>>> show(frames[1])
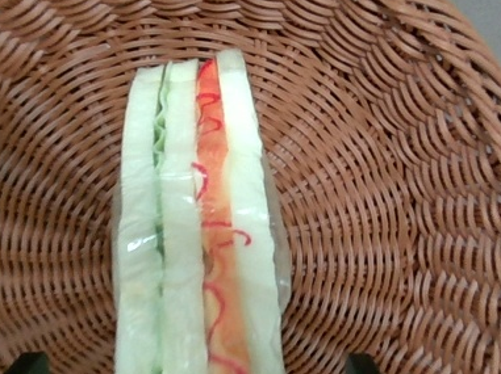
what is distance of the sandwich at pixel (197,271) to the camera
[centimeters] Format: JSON {"result_cm": 15.1}
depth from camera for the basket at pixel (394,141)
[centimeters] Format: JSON {"result_cm": 24.0}
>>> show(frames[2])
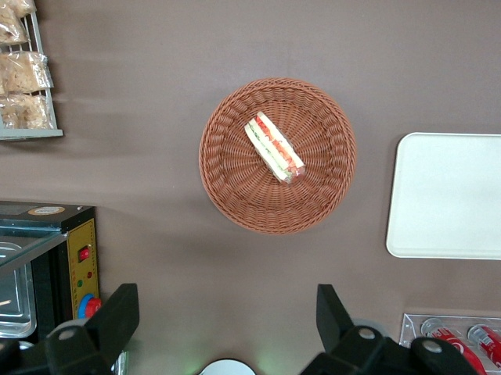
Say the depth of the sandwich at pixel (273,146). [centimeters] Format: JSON {"result_cm": 52.3}
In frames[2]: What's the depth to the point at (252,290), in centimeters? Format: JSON {"result_cm": 68.5}
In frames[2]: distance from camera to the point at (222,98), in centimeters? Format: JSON {"result_cm": 60.0}
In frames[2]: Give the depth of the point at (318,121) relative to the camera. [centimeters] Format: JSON {"result_cm": 59.0}
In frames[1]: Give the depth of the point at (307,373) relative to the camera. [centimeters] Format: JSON {"result_cm": 25.6}
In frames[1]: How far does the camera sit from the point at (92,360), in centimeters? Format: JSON {"result_cm": 24.7}
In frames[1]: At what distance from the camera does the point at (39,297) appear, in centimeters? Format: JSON {"result_cm": 24.0}
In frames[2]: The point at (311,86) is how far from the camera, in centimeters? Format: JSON {"result_cm": 53.6}
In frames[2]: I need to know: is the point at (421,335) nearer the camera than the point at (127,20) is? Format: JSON {"result": false}
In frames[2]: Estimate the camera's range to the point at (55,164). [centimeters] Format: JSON {"result_cm": 63.4}
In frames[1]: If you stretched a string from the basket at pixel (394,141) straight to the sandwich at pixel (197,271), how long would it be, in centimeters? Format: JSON {"result_cm": 13.0}
